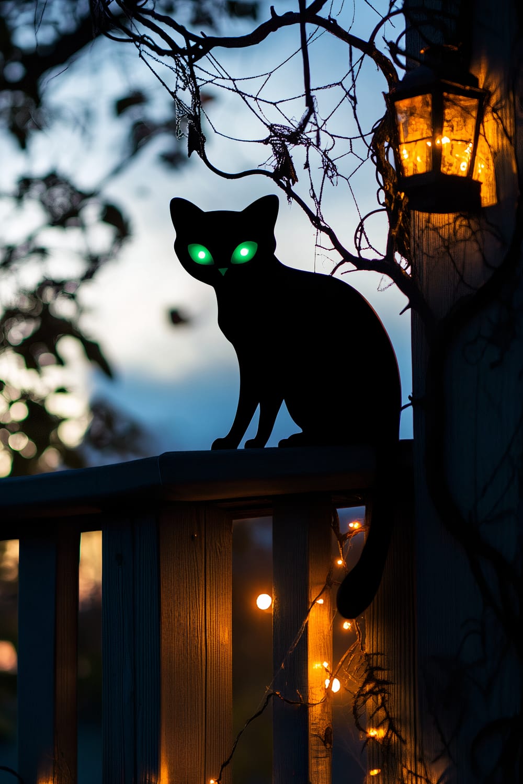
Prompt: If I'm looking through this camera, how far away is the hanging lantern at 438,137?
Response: I'd say 146.7 cm.

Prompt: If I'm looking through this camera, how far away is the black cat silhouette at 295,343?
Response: I'd say 166.3 cm.

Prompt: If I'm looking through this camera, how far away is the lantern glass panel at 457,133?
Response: I'd say 147.1 cm.

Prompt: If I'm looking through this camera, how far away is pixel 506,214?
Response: I'd say 145.2 cm.

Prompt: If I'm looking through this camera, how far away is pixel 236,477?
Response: I'd say 148.0 cm.

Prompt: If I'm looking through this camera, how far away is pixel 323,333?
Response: I'd say 165.7 cm.

